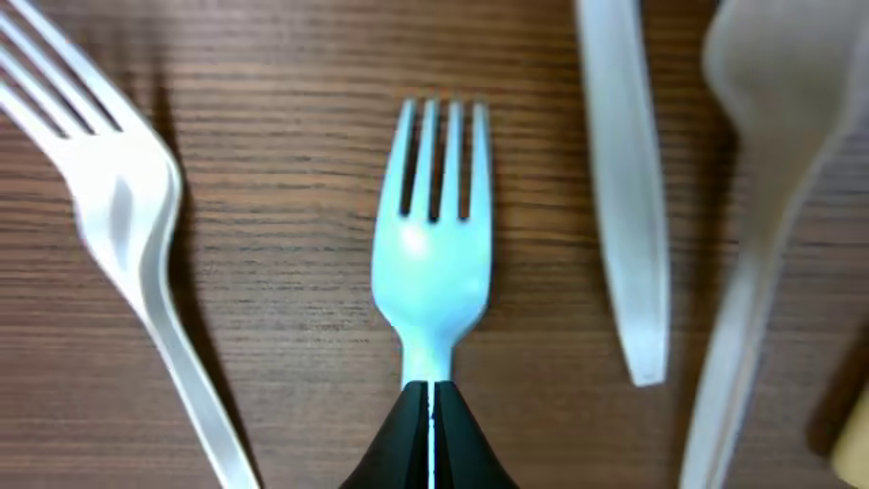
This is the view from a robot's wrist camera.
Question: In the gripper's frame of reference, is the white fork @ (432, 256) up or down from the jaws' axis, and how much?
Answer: Up 29 millimetres.

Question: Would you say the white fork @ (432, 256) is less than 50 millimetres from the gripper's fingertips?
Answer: Yes.

